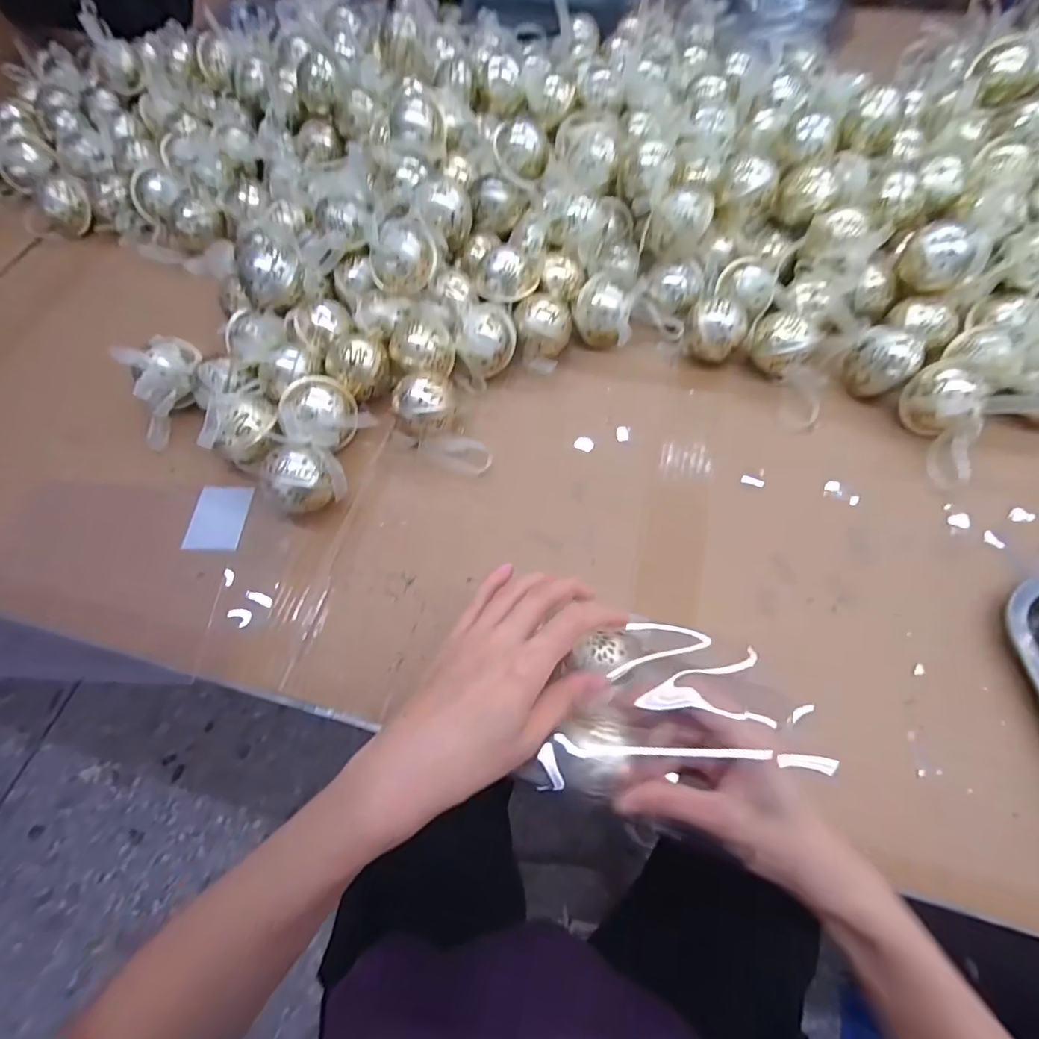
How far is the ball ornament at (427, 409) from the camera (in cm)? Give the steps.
Opposite edges: (421, 372), (421, 438)
Real size ≈ 5.5 cm
Size in the image = 438 - 372 = 66 px
Focal length ≈ 510 px
Depth = focal length * real size / size in the image = 510 * 5.5 / 66 = 42.5 cm
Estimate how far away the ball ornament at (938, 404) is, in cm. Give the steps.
Opposite edges: (901, 425), (980, 374)
Real size ≈ 7.5 cm
Size in the image = sqrt((980 - 901)^2 + (425 - 374)^2) = 94 px
Depth = focal length * real size / size in the image = 510 * 7.5 / 94 = 40.7 cm
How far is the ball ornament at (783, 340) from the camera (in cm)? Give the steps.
Opposite edges: (755, 369), (807, 318)
Real size ≈ 6.2 cm
Size in the image = sqrt((807 - 755)^2 + (369 - 318)^2) = 73 px
Depth = focal length * real size / size in the image = 510 * 6.2 / 73 = 43.3 cm
